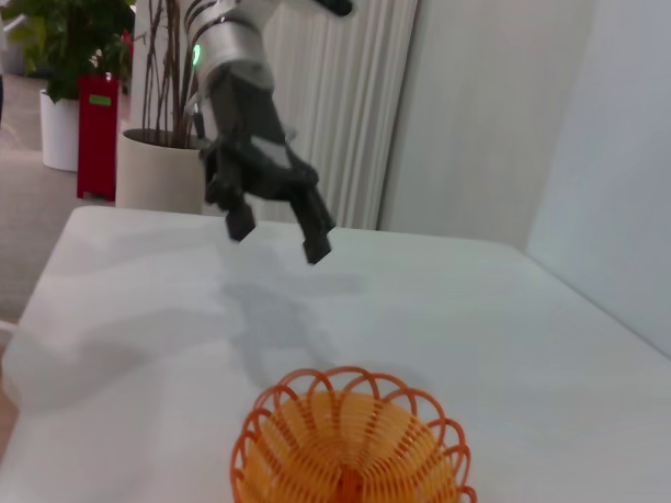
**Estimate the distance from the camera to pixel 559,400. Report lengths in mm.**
555

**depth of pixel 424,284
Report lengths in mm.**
769

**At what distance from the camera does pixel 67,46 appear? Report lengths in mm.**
3267

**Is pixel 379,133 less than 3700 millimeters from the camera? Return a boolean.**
True

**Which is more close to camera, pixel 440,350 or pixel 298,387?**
pixel 298,387

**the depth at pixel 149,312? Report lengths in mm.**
590

